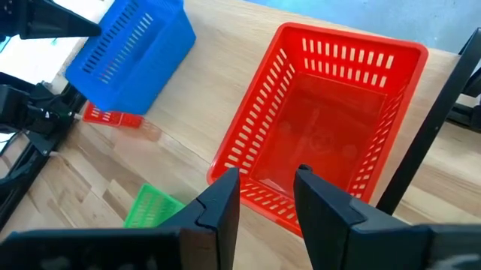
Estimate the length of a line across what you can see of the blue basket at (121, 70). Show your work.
True span ≈ 11.3 cm
Edges: (101, 27), (170, 75)
Span in pixels = √((170 - 101)² + (75 - 27)²) = 84 px
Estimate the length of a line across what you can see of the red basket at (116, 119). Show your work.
True span ≈ 12.0 cm
Edges: (85, 111), (140, 125)
Span in pixels = √((140 - 85)² + (125 - 111)²) = 57 px
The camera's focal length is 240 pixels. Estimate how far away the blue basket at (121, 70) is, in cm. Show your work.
Distance = focal length × true span / span in pixels = 240 × 11.3 / 84 = 32.3 cm
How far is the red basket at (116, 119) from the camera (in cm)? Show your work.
Distance = focal length × true span / span in pixels = 240 × 12.0 / 57 = 50.5 cm
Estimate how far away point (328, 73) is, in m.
0.232
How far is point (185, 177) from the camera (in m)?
0.448
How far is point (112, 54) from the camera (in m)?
0.335
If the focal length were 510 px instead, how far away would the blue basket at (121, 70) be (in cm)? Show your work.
Distance = focal length × true span / span in pixels = 510 × 11.3 / 84 = 68.6 cm
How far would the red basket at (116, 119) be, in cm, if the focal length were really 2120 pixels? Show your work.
Distance = focal length × true span / span in pixels = 2120 × 12.0 / 57 = 446.3 cm
